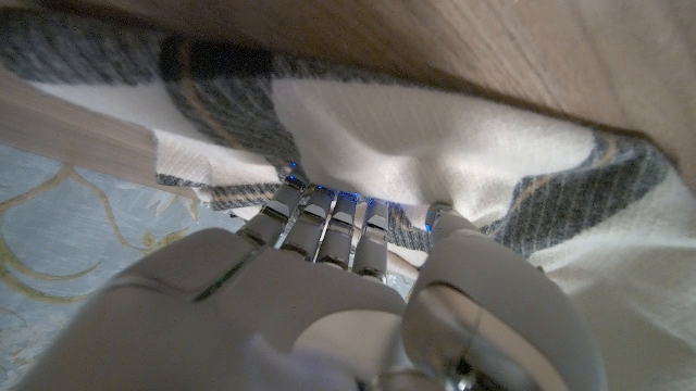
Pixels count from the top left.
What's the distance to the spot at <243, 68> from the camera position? 3.6 in
